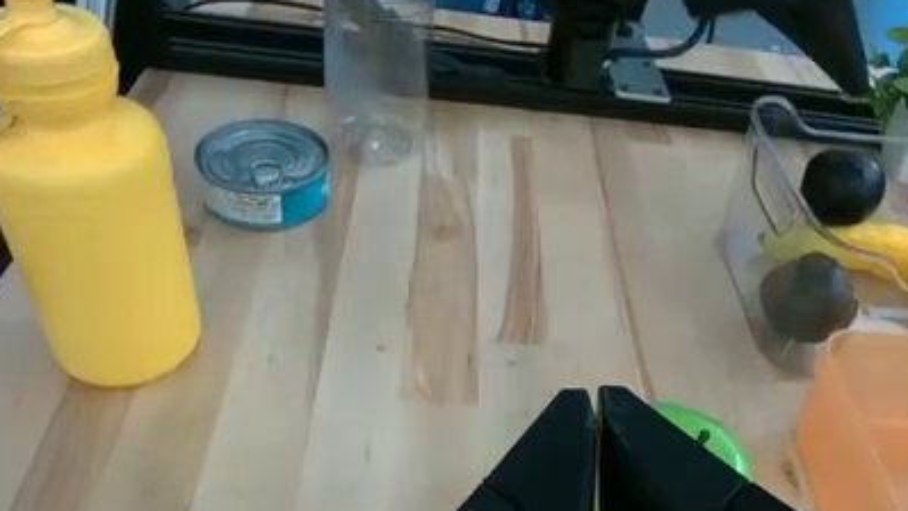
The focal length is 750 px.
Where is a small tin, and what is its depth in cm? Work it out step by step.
Location: (263, 156)
Opposite edges: (201, 174), (327, 174)
Apparent span = 327 - 201 = 126 px
True span ≈ 7.7 cm
Depth = focal length · true span / apparent span = 750 · 7.7 / 126 = 45.8 cm
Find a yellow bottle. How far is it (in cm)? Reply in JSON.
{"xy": [67, 156], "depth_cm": 29.4}
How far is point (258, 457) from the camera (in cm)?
36.4
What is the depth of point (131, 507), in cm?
33.5
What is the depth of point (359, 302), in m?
0.451
